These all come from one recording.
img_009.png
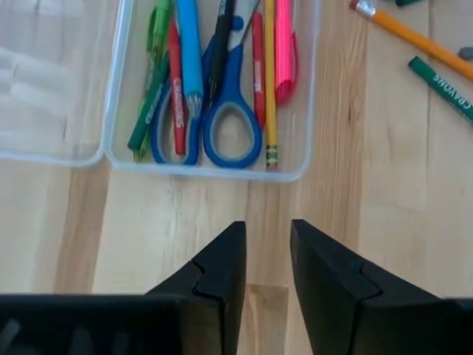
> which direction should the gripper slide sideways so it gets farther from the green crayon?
Left.
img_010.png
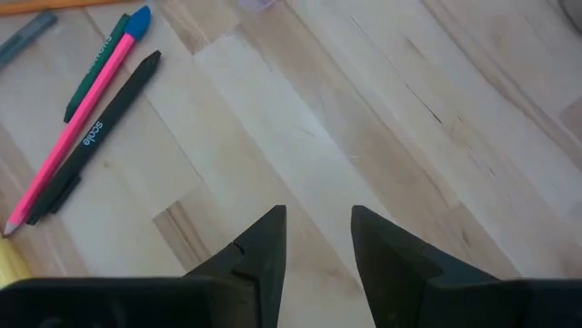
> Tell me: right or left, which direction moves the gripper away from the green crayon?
Right.
